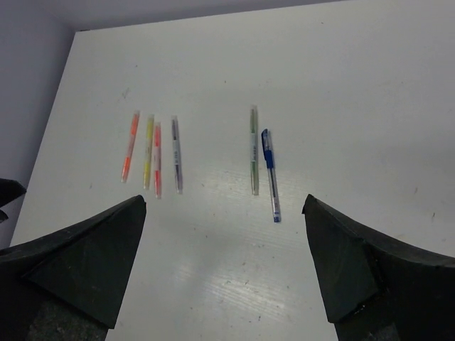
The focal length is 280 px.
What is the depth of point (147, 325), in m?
0.477
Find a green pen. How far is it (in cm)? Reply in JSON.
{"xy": [253, 113], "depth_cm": 47.8}
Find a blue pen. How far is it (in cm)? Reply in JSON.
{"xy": [266, 136], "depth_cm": 45.7}
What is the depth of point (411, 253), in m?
0.075
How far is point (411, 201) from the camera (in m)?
0.360
